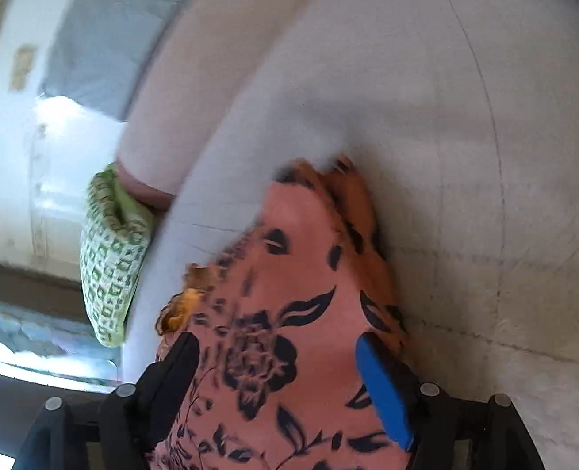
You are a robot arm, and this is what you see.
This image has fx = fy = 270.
**Quick one: depth of the surface at (340, 372)?
[A] 119 cm
[B] 55 cm
[C] 25 cm
[D] 12 cm**
D

**Quick one: depth of the surface at (335, 358)?
[A] 12 cm
[B] 6 cm
[C] 3 cm**
A

**Quick one: depth of the surface at (232, 72)?
[A] 19 cm
[B] 30 cm
[C] 47 cm
[D] 12 cm**
C

**Quick one: depth of the surface at (265, 153)?
[A] 31 cm
[B] 83 cm
[C] 19 cm
[D] 51 cm**
A

**Quick one: depth of the surface at (106, 124)?
[A] 123 cm
[B] 38 cm
[C] 68 cm
[D] 21 cm**
C

**Quick one: depth of the surface at (489, 317)?
[A] 18 cm
[B] 10 cm
[C] 33 cm
[D] 5 cm**
B

**How far off is the surface at (232, 72) from the surface at (335, 358)?
[A] 54 cm
[B] 34 cm**
A

